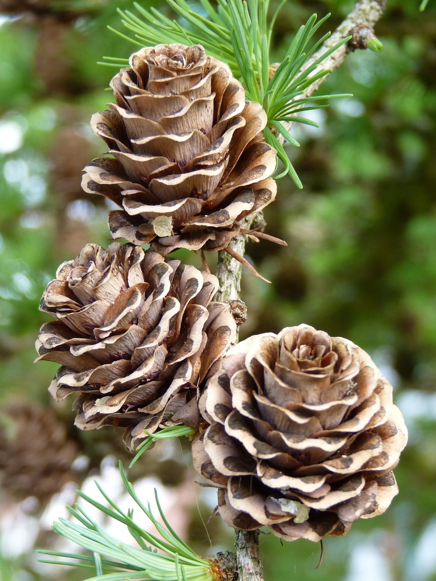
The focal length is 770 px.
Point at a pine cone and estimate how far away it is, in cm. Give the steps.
Pixel: (300, 435)
Opposite edges: (267, 333), (331, 534)
Apparent span = √((331 − 267)² + (534 − 333)²) = 211 px
Actual span ≈ 2.7 cm
Depth = focal length × actual span ÷ apparent span = 770 × 2.7 ÷ 211 = 9.9 cm
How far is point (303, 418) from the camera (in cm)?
9.7
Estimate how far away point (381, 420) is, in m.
0.100
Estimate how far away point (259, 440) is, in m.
0.099
